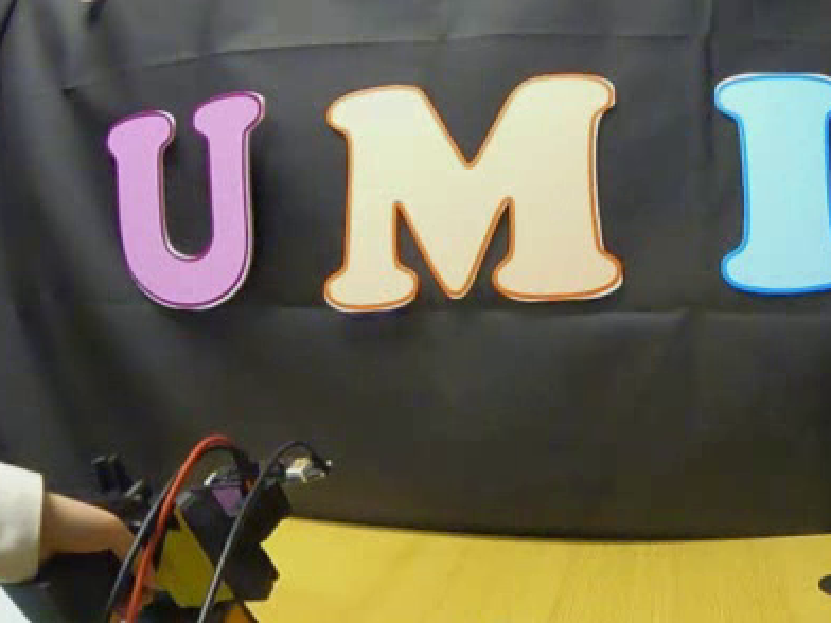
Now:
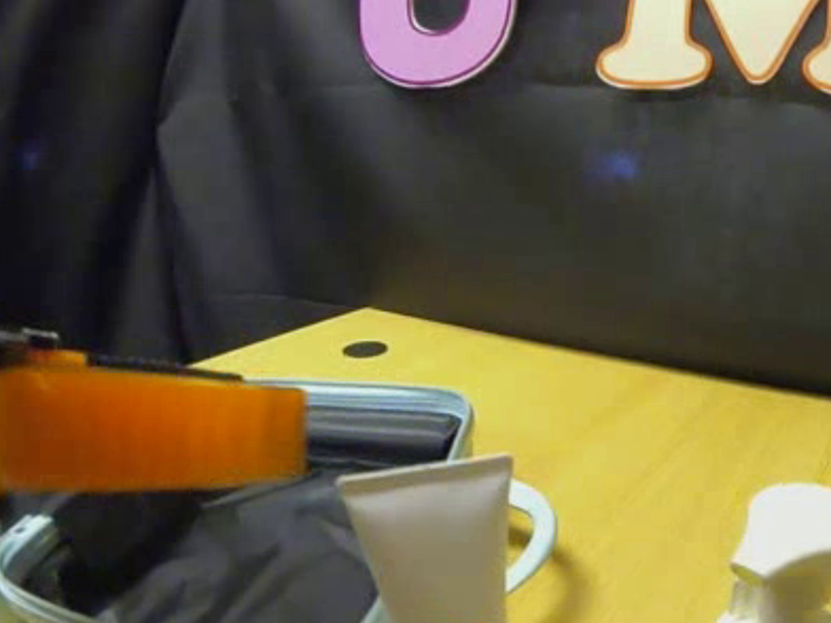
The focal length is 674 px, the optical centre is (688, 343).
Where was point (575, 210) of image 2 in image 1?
[324, 410]
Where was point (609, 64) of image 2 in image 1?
[334, 290]
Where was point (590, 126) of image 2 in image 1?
[326, 340]
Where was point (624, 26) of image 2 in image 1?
[343, 253]
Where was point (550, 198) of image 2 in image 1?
[302, 401]
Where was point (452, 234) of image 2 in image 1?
[228, 434]
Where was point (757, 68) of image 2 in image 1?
[455, 284]
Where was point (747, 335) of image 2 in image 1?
[482, 499]
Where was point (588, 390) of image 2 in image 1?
[364, 563]
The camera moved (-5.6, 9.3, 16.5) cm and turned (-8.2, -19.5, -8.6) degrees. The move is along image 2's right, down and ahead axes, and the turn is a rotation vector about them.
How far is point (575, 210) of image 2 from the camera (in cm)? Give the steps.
Same point in image 1: (324, 410)
Lens distortion: too large to triangulate
Depth ≈ 71.8 cm
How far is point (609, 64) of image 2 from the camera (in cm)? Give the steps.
Same point in image 1: (334, 290)
Lens distortion: too large to triangulate
Depth ≈ 65.4 cm
